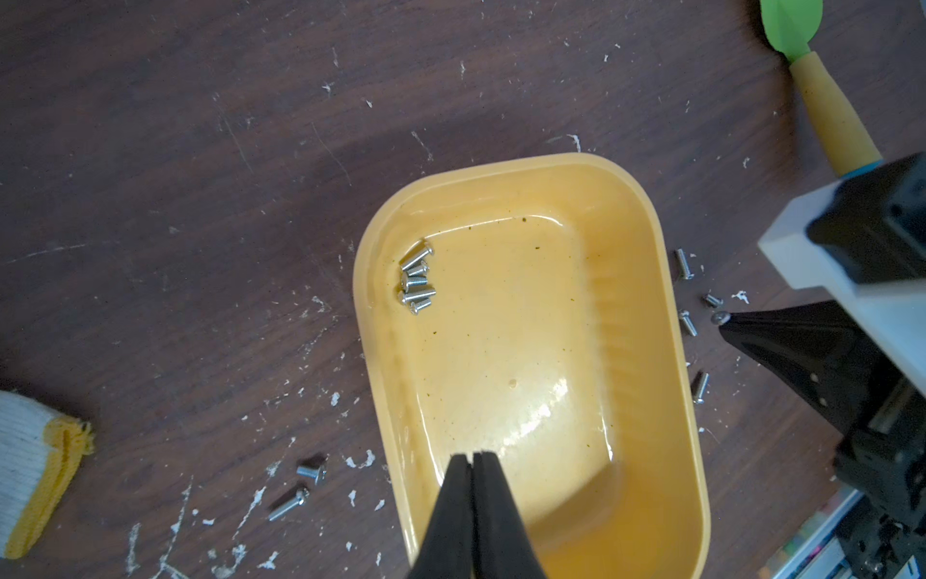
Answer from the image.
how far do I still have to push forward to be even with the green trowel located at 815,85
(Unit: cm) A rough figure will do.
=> 25 cm
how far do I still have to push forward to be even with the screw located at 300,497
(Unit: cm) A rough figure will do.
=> 6 cm
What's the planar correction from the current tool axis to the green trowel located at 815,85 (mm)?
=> right by 290 mm / up by 106 mm
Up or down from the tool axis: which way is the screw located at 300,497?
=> down
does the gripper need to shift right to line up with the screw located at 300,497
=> no
